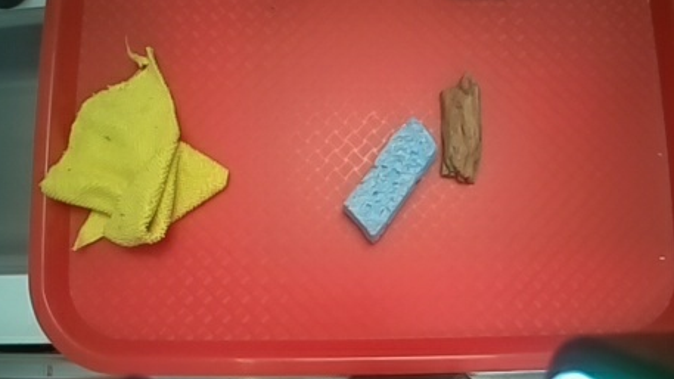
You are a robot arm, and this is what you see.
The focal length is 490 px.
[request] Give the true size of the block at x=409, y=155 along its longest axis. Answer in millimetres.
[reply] I'd guess 67 mm.
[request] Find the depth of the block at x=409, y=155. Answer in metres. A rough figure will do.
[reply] Approximately 0.28 m.
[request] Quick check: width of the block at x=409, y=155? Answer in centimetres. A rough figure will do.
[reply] I'd estimate 3 cm.
